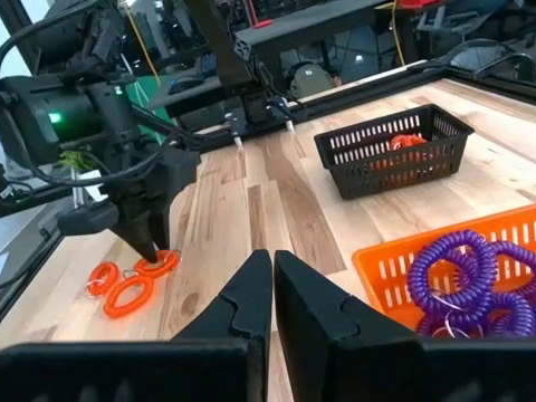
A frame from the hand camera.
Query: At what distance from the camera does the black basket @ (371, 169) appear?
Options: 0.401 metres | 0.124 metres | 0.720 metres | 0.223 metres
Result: 0.401 metres
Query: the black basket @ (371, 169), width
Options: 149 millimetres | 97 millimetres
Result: 149 millimetres
